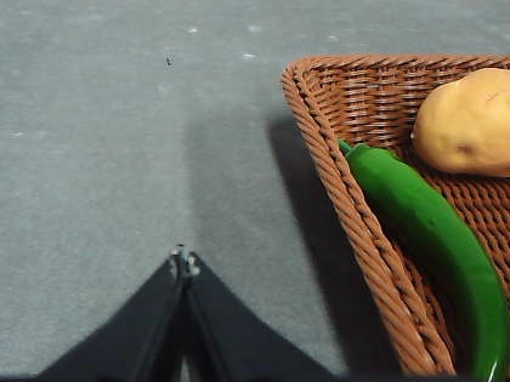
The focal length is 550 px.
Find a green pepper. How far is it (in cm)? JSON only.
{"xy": [419, 216], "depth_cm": 26.9}
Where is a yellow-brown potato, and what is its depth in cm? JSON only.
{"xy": [494, 121], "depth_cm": 30.3}
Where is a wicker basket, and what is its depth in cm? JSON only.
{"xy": [353, 98], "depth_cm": 36.8}
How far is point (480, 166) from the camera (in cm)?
31.7
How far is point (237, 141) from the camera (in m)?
0.393
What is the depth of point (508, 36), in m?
0.561
